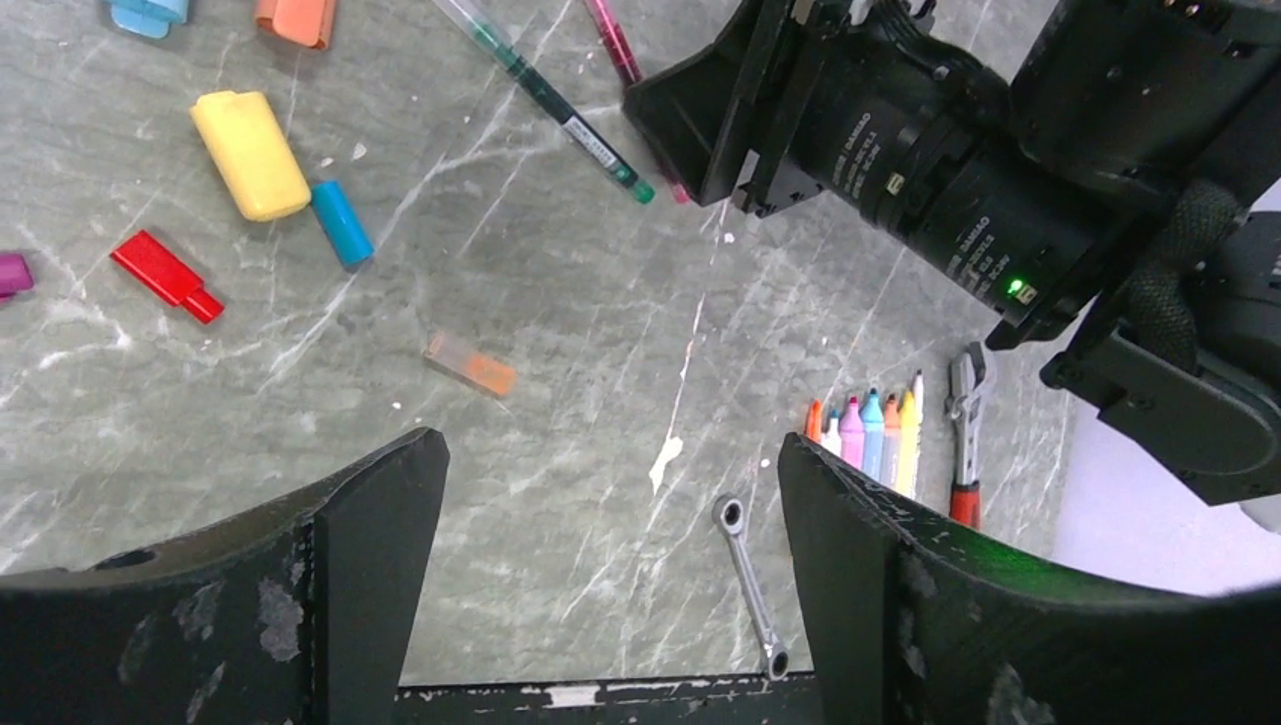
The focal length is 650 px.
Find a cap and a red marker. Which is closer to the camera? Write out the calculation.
Cap: at (331, 204), depth: about 24.2 cm
Red marker: at (139, 256), depth: about 20.7 cm
Depths: 20.7 < 24.2
Answer: red marker
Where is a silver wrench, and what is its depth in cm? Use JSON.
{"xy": [727, 512], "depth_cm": 39.6}
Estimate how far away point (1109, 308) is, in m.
0.19
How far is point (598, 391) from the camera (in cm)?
33.2
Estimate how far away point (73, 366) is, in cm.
20.7
